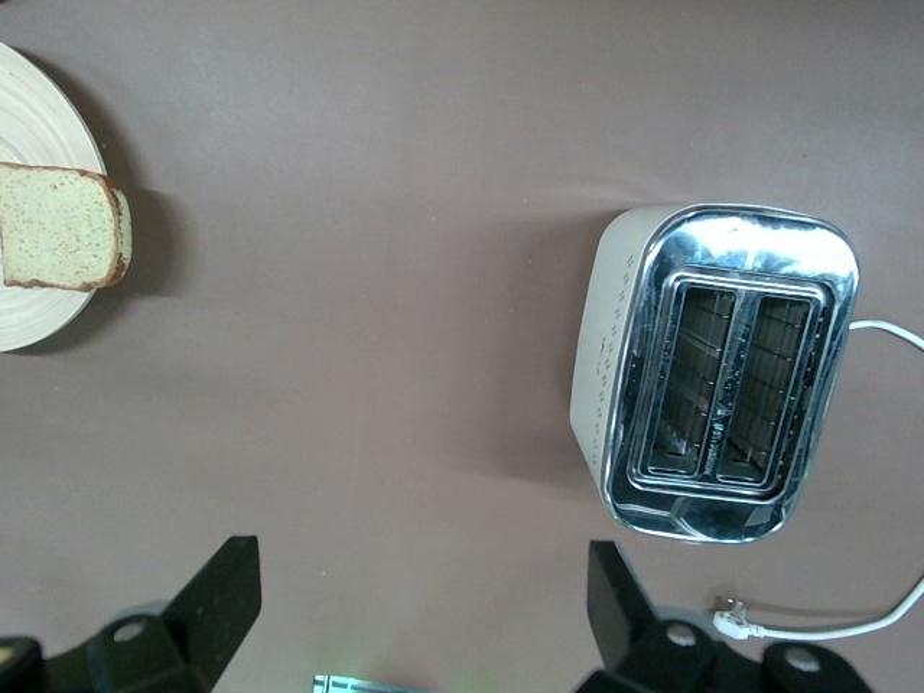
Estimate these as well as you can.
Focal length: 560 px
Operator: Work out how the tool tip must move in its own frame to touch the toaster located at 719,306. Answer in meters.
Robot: Right by 0.199 m, up by 0.062 m, forward by 0.250 m
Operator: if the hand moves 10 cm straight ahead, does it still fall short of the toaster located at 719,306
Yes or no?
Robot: Yes
